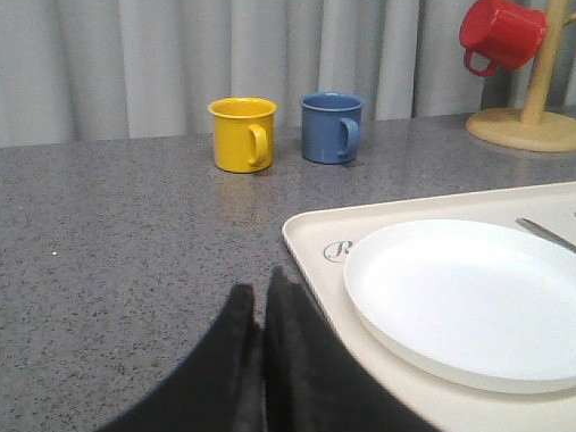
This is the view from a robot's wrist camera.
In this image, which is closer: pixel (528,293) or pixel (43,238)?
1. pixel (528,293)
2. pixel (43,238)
1. pixel (528,293)
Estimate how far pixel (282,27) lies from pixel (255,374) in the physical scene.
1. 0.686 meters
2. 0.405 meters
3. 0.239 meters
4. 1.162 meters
1. 0.686 meters
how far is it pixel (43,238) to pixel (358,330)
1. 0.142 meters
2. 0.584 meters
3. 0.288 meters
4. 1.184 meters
3. 0.288 meters
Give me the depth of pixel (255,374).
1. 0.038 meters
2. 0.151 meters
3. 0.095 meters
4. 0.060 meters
3. 0.095 meters
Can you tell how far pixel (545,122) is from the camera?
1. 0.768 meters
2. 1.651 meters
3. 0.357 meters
1. 0.768 meters
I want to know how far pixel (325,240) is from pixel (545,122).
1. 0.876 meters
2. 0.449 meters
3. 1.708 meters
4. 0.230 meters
2. 0.449 meters
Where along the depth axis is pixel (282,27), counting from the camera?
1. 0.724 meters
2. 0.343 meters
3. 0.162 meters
1. 0.724 meters
